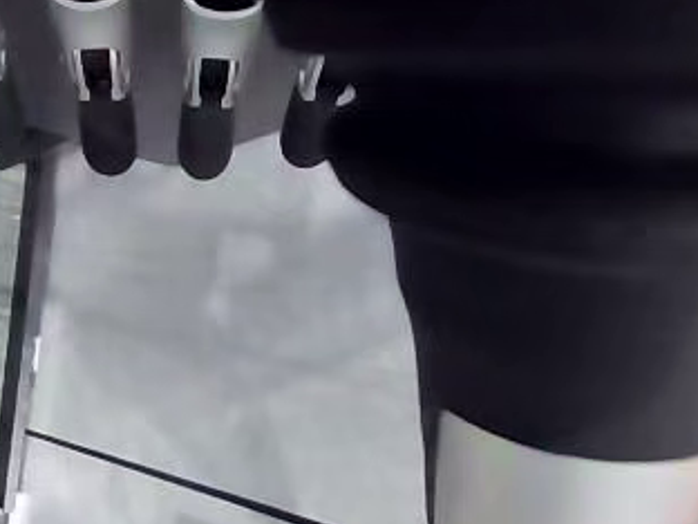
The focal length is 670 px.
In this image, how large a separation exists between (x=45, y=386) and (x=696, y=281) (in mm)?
632

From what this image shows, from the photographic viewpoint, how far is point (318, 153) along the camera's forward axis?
5.93 inches

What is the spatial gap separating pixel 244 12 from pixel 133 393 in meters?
0.427

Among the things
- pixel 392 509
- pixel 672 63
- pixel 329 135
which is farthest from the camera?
pixel 392 509

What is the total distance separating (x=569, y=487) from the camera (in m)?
0.077

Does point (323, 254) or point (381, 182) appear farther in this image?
point (323, 254)

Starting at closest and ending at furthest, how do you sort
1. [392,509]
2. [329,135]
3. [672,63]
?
1. [672,63]
2. [329,135]
3. [392,509]

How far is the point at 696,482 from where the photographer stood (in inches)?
3.09

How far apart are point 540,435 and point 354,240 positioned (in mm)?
292

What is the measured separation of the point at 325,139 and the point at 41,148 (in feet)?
2.021

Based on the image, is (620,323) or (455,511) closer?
(620,323)

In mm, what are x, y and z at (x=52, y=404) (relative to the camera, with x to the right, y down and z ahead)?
(-271, 130, 580)

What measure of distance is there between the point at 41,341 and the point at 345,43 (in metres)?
0.641

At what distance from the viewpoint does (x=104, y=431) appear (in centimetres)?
51.7

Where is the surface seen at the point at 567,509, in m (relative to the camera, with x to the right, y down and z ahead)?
(0.023, 0.027, 0.079)

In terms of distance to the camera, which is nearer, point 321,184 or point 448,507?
point 448,507

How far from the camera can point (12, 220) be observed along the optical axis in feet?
1.978

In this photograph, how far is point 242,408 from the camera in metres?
0.407

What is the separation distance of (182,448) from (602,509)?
0.402 m

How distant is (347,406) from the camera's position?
0.352 meters

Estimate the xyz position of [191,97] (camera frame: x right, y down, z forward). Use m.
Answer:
(-0.036, -0.038, 0.149)

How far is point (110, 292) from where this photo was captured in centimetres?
54.7

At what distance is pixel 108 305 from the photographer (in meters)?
0.546
